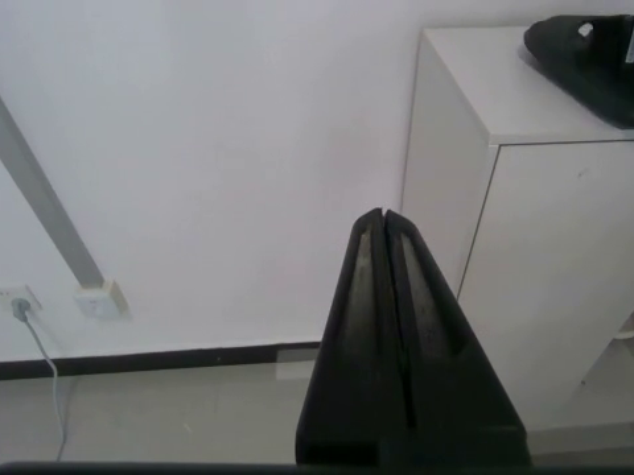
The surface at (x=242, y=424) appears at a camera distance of 1.034 m.
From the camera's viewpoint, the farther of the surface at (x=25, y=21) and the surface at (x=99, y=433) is the surface at (x=99, y=433).
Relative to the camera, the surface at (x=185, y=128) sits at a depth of 0.692 m.
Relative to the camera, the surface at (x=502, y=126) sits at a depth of 0.374 m.
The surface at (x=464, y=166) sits 0.441 m from the camera.
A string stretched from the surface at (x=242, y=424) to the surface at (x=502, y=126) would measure 0.919 m.
